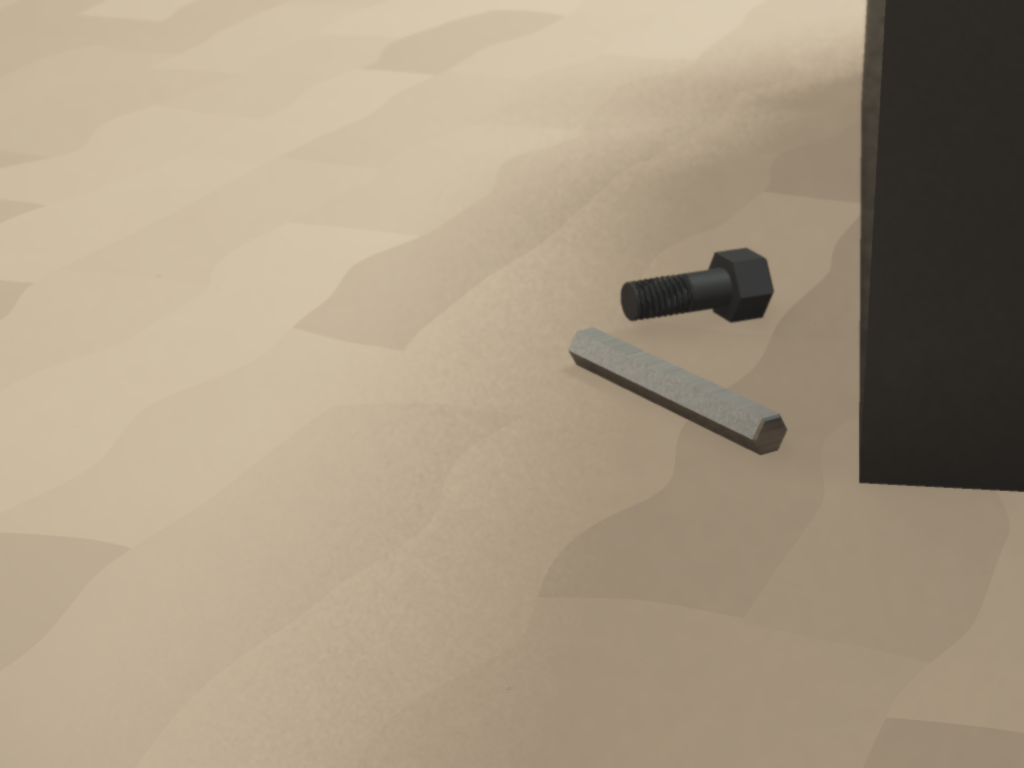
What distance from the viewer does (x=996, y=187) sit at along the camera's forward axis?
0.340 metres

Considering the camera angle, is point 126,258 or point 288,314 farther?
point 126,258

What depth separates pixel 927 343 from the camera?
35.0cm

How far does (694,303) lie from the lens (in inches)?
16.90

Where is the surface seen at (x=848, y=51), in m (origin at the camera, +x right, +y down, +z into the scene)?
(0.100, -0.099, 0.662)

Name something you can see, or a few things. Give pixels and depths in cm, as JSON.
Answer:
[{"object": "bolt", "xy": [714, 289], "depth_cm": 43.0}]

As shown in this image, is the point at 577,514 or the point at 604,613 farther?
the point at 577,514

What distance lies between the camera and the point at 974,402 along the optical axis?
1.157ft

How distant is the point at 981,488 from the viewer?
358 mm

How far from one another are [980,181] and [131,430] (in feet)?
0.490

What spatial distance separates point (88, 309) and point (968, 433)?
0.183 meters

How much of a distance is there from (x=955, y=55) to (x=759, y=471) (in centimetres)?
7.6

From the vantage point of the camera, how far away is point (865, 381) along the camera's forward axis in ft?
1.161

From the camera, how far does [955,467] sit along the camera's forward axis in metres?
0.357

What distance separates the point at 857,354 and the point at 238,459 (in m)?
0.121

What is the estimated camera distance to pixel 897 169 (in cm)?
34.1

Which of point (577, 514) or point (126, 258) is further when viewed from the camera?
point (126, 258)

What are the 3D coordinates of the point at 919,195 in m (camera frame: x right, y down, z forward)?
(0.063, -0.029, 0.342)
